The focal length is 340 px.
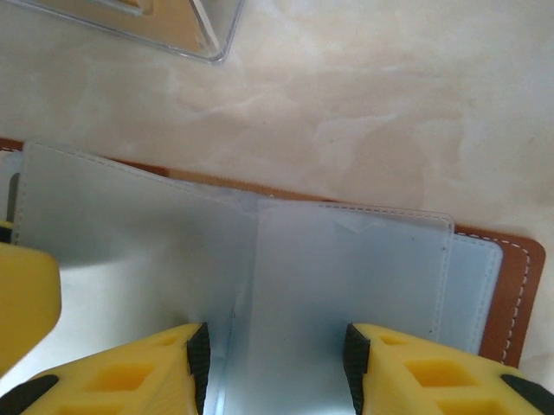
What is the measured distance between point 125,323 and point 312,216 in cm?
5.8

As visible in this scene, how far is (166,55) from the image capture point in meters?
0.09

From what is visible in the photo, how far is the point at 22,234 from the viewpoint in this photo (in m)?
0.09

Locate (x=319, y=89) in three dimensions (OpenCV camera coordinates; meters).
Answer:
(0.011, -0.032, 0.090)

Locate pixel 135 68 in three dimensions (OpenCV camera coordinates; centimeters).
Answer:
(-4.0, -4.0, 9.6)

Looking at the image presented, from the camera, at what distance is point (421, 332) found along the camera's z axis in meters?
0.09

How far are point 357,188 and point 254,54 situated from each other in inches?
1.79

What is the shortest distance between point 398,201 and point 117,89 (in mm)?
85

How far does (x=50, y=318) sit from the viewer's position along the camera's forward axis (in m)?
0.07

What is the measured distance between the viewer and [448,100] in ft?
0.28

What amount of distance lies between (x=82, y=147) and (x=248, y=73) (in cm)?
5.4

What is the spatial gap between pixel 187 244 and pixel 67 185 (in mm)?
37

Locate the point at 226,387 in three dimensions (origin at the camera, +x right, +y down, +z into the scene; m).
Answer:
(-0.014, 0.048, 0.091)

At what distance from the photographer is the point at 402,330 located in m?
0.09

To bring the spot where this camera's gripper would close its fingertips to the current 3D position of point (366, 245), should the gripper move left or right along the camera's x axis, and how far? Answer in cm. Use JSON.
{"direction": "right", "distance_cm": 2.2}

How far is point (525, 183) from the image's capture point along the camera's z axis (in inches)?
3.42

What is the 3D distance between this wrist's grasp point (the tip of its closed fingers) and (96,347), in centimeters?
5.1

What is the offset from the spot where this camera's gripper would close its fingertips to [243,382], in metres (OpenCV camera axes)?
(-0.010, 0.010, -0.003)

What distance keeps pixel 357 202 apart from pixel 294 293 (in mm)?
30

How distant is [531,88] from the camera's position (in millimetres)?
84

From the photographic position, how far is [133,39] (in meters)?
0.10
